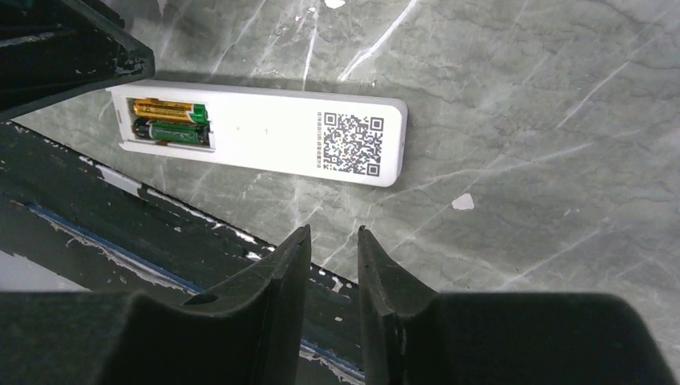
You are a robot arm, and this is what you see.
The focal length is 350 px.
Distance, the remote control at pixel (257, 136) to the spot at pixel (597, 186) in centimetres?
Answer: roughly 14.8 cm
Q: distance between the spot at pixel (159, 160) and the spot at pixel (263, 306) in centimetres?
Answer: About 17.2 cm.
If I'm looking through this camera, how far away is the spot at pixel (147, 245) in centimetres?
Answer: It's about 23.8 cm away.
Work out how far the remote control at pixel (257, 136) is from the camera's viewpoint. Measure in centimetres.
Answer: Somewhere near 15.7 cm.
